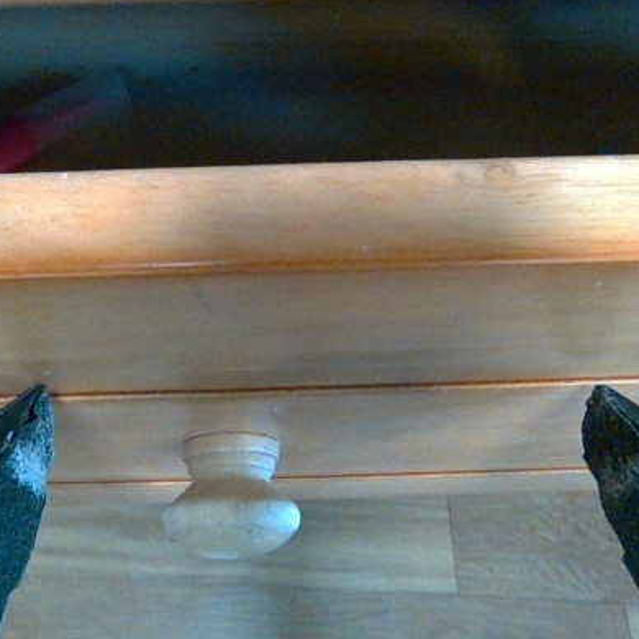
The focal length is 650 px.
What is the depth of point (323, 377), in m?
0.094
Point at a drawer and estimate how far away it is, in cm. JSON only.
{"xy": [394, 222], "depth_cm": 6.9}
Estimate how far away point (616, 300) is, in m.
0.079
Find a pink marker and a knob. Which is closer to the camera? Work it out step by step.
Pink marker: at (99, 99), depth ≈ 21.1 cm
Knob: at (230, 516), depth ≈ 10.0 cm
Depths: 10.0 < 21.1
Answer: knob
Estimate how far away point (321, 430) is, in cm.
11.2
